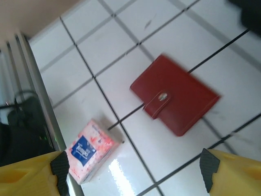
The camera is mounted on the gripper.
Left or right of the claw is the tissue pack at (91, 151)? Use a full sentence. Answer: From the hand's current position, the tissue pack at (91, 151) is to the left.
Is the red wallet at (175, 100) to the gripper's left or to its right? Use a full sentence. Answer: Horizontally, the red wallet at (175, 100) is offset from the gripper to the right.
Along the line the hand is pointing, how far ahead of the fingertips does the red wallet at (175, 100) lie, in metres? Round it. Use a full sentence. Answer: Projected onto the approach axis, the distance from the fingertips to the red wallet at (175, 100) comes to 0.13 m.
How far is it, along the gripper's heading, from the fingertips to the tissue pack at (91, 151), in metres? Round it. Use a full sentence. Answer: The along-axis distance from the fingertips to the tissue pack at (91, 151) works out to 0.09 m.
